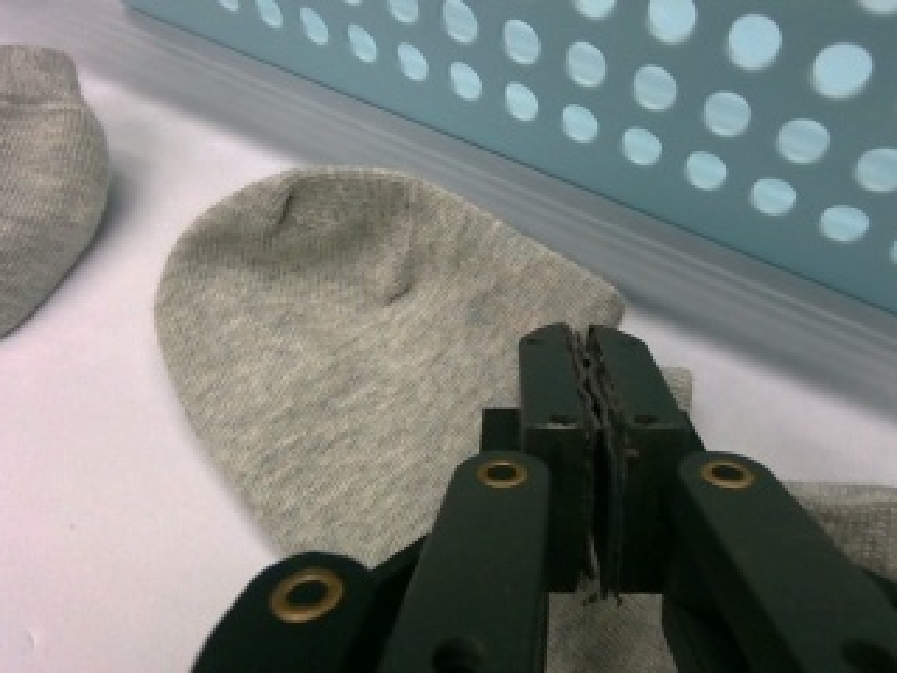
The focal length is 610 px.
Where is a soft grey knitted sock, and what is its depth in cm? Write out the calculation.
Location: (18, 150)
Edges: (19, 49), (19, 323)
Size in pixels = 323 - 49 = 274 px
True size ≈ 6.4 cm
Distance = focal length × true size / size in pixels = 610 × 6.4 / 274 = 14.2 cm
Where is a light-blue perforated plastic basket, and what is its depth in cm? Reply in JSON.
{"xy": [873, 138], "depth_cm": 10.6}
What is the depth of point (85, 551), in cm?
11.1
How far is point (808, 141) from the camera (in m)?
0.113
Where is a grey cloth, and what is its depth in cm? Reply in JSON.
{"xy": [351, 293], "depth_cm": 11.7}
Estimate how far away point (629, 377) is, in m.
0.082
